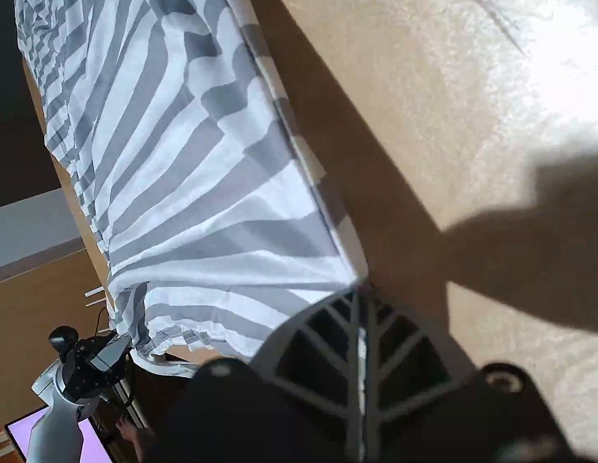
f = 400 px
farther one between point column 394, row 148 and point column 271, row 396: point column 394, row 148
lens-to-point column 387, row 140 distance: 12.3 cm
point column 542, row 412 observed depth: 6.3 cm
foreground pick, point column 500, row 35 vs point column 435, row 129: point column 500, row 35
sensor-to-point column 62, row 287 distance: 195.9 cm
